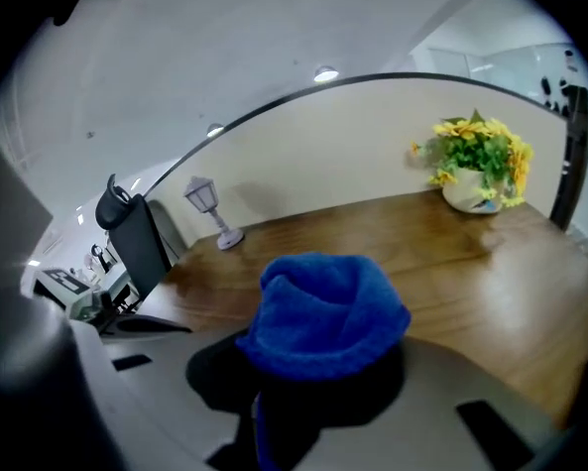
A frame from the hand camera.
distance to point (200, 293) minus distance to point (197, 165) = -4.8 in.
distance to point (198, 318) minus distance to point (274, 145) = -4.5 in.
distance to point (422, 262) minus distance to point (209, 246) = -10.9 in.
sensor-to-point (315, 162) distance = 12.5 in.
